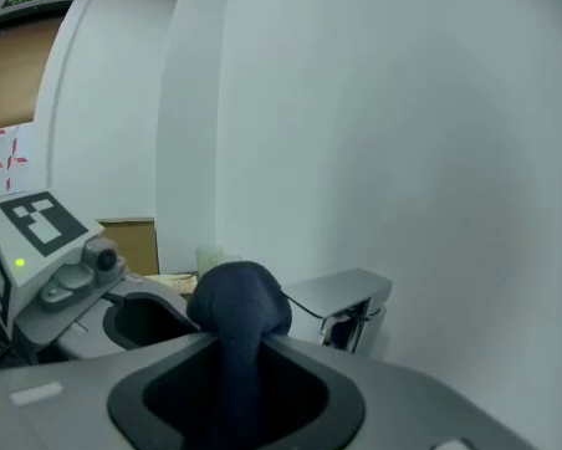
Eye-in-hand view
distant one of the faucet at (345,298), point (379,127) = Point (379,127).
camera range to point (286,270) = 13.0in.
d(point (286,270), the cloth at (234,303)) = 9.3in.
